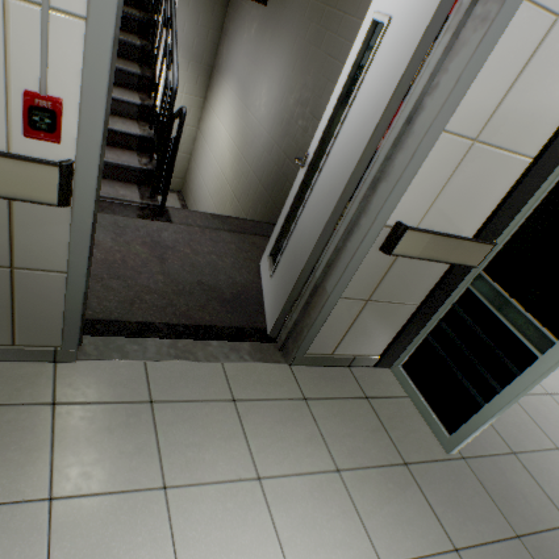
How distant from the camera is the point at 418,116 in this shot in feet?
7.07

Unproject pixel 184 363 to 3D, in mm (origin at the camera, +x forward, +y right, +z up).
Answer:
(2518, -595, -528)

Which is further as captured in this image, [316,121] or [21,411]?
[316,121]

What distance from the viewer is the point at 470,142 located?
2249 millimetres

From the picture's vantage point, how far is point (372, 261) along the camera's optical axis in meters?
2.54

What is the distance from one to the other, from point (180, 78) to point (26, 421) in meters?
6.88

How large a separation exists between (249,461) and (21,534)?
1105 mm

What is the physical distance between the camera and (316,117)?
14.7ft

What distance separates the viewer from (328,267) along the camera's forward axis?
2.61m

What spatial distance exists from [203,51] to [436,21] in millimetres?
6120

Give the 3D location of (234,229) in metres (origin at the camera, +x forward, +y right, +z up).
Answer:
(4.20, -0.46, 0.47)

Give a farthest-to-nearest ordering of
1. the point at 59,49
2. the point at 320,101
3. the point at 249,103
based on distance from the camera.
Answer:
1. the point at 249,103
2. the point at 320,101
3. the point at 59,49

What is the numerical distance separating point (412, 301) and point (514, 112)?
1163 mm

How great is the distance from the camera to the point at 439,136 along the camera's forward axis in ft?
7.09

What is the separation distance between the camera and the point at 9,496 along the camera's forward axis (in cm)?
153

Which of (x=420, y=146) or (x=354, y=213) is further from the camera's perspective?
(x=354, y=213)

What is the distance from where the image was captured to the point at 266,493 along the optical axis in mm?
2024

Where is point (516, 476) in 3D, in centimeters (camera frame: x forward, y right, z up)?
(288, 154, -132)

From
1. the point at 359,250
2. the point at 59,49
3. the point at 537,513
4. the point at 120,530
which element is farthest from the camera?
the point at 537,513

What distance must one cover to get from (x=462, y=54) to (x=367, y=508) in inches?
85.4

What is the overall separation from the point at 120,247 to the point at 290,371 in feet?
5.37

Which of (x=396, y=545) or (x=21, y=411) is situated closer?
(x=21, y=411)

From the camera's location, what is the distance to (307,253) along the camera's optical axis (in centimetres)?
274
